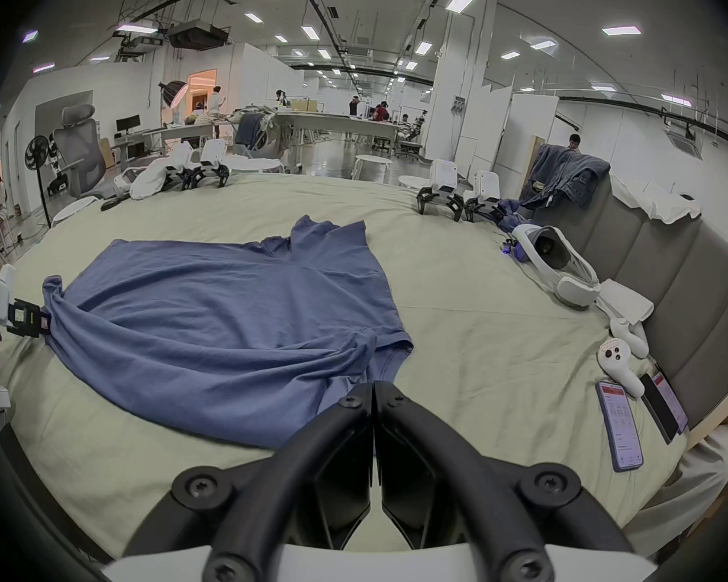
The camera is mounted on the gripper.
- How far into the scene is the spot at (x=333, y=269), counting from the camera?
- 42.0 cm
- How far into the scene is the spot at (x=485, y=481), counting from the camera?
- 4.5 cm
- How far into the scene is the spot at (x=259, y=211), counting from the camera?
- 59.0 cm
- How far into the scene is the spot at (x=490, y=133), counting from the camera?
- 299.8 cm
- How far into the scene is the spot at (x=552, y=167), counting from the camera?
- 64.7 cm
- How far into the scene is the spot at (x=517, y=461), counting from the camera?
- 18.5 cm
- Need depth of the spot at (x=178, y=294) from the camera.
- 31.0 cm
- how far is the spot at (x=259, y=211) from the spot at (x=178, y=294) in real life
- 35.4 cm
